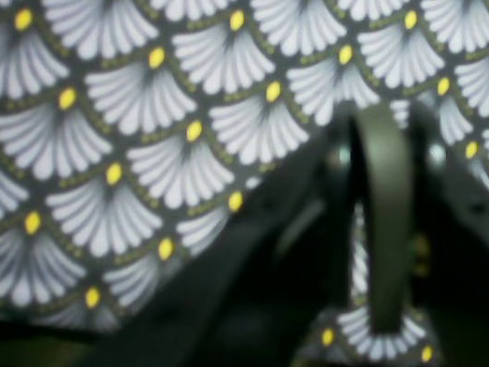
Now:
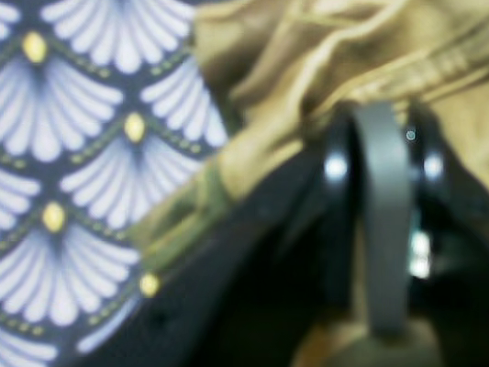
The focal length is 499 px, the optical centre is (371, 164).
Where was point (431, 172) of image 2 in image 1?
moved
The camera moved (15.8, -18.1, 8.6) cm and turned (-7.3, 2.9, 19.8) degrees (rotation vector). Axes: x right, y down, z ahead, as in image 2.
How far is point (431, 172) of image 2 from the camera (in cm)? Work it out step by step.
Match in image 1: it moved, so can't triangulate
Depth by eye ≈ 9.3 cm
